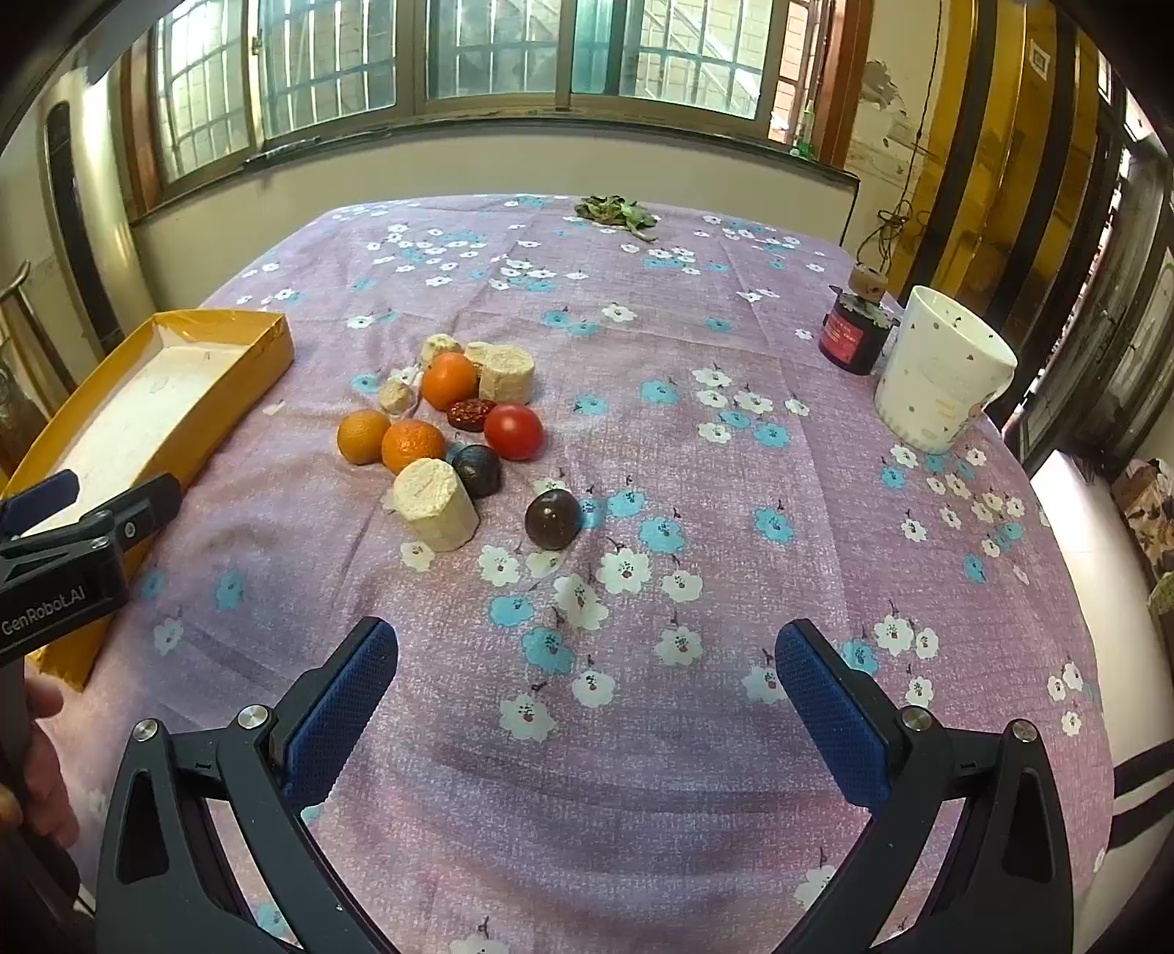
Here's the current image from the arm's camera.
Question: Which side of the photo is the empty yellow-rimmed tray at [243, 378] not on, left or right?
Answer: right

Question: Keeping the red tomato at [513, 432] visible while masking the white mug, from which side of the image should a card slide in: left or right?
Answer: right

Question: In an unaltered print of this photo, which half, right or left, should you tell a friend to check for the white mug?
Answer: right

